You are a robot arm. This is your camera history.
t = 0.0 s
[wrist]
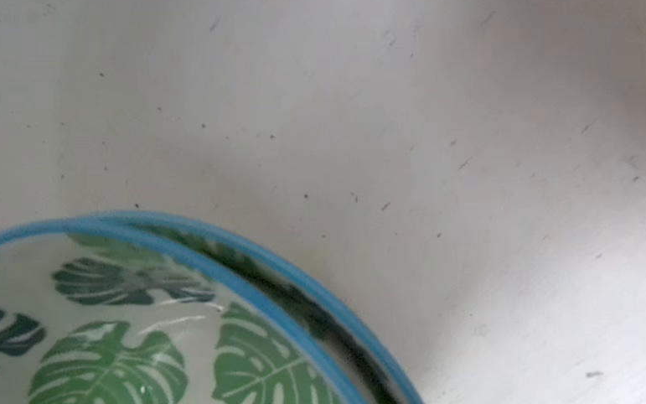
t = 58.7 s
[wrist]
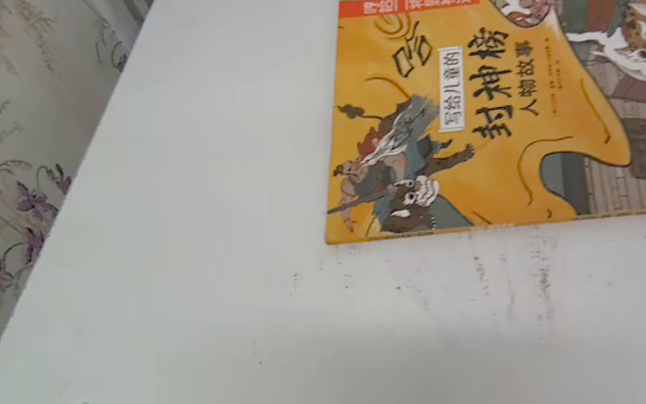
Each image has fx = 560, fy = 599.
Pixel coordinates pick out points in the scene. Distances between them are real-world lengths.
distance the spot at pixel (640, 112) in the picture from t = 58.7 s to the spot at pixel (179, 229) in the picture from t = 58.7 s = 25.6 cm
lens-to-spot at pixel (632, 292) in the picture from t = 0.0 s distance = 11.7 cm
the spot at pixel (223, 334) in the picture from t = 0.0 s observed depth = 13.7 cm
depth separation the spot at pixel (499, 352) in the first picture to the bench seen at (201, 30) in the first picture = 2.2 cm
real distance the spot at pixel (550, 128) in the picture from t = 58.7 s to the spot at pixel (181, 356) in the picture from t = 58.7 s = 21.8 cm
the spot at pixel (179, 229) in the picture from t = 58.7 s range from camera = 34.1 cm
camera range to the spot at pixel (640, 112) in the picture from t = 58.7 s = 27.8 cm
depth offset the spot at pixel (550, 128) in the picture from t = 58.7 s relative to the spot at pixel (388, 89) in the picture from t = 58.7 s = -4.8 cm
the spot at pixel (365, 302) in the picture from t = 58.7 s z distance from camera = 27.2 cm
